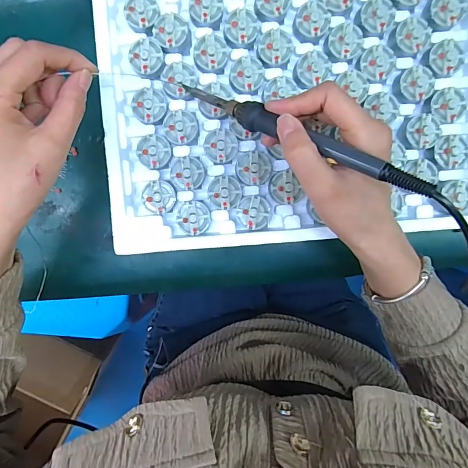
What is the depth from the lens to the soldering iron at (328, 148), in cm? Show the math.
Opposite edges: (181, 84), (426, 196)
True size across the view: about 19.8 cm
Size in the image = sqrt((426 - 181)^2 + (196 - 84)^2) = 269 px
Focal length: about 360 px
Distance from the camera = focal length * true size / size in the image = 360 * 19.8 / 269 = 26.5 cm
